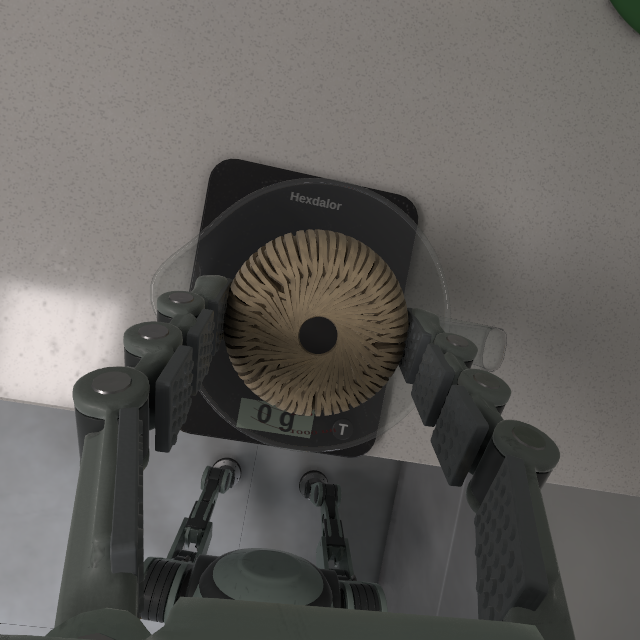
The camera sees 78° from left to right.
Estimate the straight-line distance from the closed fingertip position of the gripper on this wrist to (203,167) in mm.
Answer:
235

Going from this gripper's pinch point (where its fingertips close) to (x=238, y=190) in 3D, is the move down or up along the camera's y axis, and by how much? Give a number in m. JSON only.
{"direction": "up", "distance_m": 0.106}

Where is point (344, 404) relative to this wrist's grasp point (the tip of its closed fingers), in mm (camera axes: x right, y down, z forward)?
(10, 26, 0)

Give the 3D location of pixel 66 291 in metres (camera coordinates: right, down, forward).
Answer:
(-0.203, -0.023, 0.317)

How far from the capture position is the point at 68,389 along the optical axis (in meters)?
0.321

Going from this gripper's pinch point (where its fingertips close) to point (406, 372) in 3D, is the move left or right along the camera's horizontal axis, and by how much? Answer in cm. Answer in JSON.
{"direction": "right", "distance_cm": 3.4}

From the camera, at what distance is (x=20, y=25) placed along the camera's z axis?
304 millimetres

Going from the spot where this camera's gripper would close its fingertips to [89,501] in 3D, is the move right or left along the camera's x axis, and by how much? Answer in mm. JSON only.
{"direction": "left", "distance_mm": 38}

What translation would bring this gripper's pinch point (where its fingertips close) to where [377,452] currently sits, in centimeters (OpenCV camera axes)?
(5.1, 11.0, 19.7)

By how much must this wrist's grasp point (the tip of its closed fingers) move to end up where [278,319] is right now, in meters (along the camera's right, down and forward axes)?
(-0.014, -0.006, -0.009)

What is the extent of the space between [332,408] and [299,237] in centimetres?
6.6

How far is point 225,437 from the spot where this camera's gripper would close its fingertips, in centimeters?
20.3

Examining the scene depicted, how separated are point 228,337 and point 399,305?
0.066 meters

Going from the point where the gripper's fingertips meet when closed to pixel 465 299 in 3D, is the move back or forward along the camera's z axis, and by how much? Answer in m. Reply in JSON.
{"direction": "forward", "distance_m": 0.198}

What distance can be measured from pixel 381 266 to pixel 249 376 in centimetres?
6.3

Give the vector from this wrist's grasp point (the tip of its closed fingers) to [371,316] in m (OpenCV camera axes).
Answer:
(0.020, -0.007, -0.007)

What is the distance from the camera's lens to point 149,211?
0.319m

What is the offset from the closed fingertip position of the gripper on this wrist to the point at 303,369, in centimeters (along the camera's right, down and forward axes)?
(-0.5, 1.2, -0.4)

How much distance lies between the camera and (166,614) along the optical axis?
65.5 centimetres

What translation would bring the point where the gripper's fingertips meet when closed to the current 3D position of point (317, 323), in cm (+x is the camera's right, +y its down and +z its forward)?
(0.0, -0.5, -0.7)
